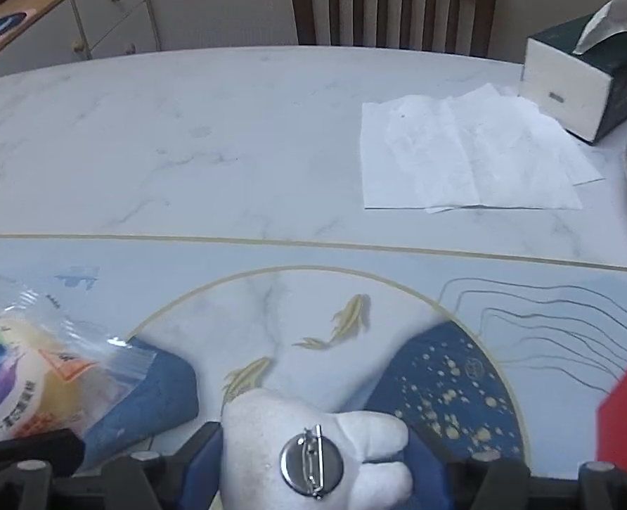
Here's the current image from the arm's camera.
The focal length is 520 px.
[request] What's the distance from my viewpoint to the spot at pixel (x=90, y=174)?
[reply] ~43.4 centimeters
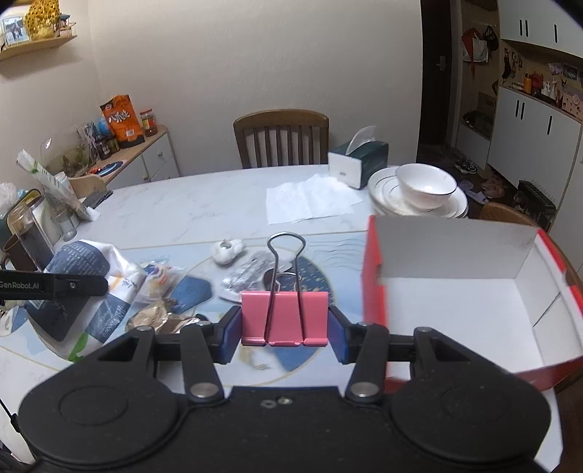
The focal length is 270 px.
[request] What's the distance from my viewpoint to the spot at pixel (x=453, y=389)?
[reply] ~5.0 centimeters
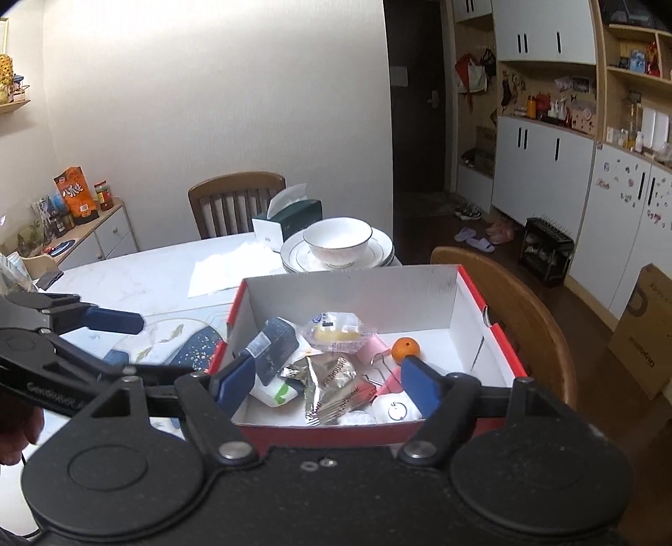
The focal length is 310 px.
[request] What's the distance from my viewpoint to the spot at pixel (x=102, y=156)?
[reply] ~109.6 centimeters
